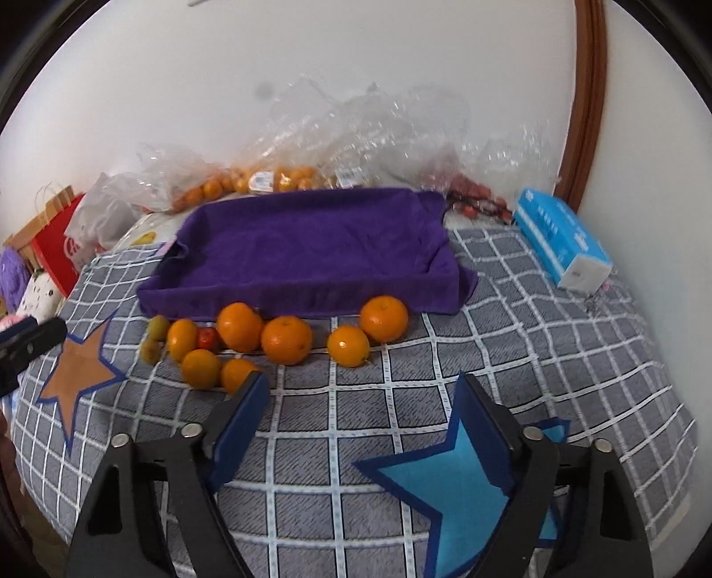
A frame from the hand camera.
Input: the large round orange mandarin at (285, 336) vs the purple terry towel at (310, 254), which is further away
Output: purple terry towel
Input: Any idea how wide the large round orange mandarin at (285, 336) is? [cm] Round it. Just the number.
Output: 4
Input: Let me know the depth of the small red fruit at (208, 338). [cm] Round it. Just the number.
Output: 21
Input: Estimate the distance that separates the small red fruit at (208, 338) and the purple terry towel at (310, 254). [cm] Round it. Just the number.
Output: 15
